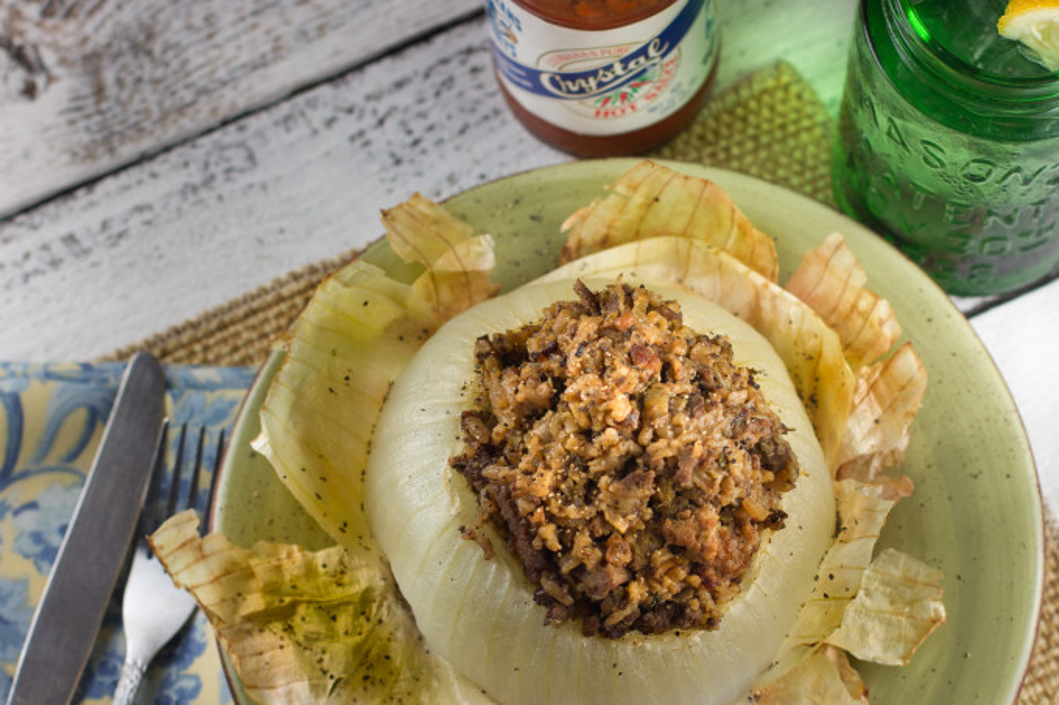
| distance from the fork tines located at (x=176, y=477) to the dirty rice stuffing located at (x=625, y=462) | 145 millimeters |
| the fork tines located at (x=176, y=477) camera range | 413 millimeters |
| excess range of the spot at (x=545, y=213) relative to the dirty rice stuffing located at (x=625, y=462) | 74 millimeters |
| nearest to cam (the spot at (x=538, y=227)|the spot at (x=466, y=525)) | The spot at (x=466, y=525) |
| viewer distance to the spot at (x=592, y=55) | 393 millimeters |
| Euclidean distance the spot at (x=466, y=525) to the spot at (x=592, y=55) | 128 millimeters |
